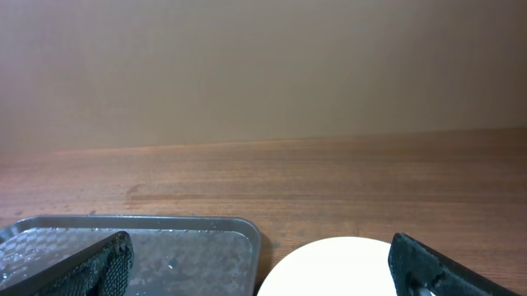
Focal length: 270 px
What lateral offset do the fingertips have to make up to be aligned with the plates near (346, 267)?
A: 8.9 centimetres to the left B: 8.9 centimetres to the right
B
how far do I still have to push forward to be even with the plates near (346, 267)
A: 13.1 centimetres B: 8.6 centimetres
A
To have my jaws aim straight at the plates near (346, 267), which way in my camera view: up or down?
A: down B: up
A
